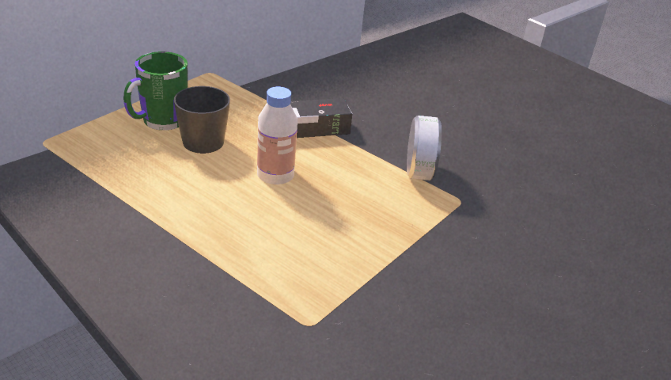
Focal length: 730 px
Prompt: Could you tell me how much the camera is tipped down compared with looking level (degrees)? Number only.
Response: 36

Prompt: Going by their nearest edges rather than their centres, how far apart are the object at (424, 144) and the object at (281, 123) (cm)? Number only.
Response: 15

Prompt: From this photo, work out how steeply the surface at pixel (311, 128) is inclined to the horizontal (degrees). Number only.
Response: 90

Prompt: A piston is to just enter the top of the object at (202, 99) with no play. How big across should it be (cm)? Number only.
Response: 7

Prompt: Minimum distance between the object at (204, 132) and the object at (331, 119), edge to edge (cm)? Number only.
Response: 7

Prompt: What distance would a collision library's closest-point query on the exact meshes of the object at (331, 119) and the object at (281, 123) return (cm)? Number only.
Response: 6

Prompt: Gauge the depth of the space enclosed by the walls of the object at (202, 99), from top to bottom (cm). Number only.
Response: 7

